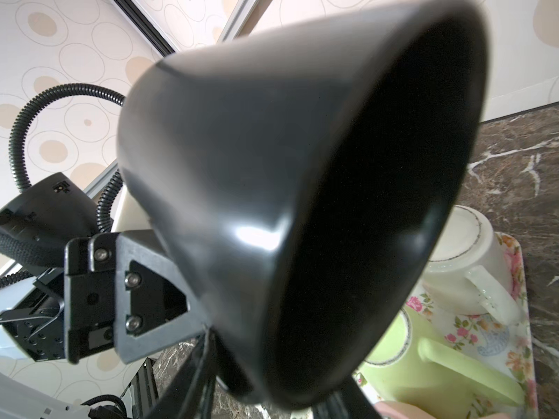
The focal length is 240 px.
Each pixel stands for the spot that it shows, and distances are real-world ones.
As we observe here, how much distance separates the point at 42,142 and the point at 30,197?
24.22 inches

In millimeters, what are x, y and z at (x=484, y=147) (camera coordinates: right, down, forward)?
(321, -91, 396)

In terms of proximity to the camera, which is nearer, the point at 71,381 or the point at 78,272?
the point at 78,272

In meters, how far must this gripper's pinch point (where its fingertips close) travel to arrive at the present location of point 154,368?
0.731

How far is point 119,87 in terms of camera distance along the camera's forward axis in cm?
66.8

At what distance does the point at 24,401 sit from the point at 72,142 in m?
0.554

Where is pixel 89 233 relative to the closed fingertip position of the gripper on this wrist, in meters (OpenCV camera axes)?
(-0.146, -0.032, 0.082)

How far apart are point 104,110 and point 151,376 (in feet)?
2.326

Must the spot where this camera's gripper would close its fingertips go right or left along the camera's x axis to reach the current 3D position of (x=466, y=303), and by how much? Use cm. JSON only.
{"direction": "right", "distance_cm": 19.4}

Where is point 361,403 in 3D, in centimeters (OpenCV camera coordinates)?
(2.0, 4.6, 6.1)

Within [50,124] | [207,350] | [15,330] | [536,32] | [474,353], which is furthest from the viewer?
[50,124]

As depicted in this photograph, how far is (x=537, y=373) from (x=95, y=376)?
2.856ft

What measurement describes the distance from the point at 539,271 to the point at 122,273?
14.70 inches

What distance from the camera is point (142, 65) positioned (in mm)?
708

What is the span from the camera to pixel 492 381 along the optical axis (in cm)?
18.5

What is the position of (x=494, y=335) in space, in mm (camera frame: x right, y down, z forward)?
(207, 114, 245)

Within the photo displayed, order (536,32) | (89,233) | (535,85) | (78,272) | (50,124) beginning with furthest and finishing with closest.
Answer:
(50,124)
(535,85)
(536,32)
(89,233)
(78,272)

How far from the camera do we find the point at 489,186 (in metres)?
0.348

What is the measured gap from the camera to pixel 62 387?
0.558 m

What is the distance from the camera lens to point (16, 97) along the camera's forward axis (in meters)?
0.530

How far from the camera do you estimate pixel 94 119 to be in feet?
2.062

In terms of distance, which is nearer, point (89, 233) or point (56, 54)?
point (89, 233)

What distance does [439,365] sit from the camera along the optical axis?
19.0 centimetres

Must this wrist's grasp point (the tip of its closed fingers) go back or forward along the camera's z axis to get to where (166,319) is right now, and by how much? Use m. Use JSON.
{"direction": "forward", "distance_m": 0.035}

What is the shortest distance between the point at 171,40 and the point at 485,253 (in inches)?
35.22

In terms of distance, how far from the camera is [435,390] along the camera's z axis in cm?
19.4

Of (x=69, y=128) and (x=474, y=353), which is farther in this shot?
(x=69, y=128)
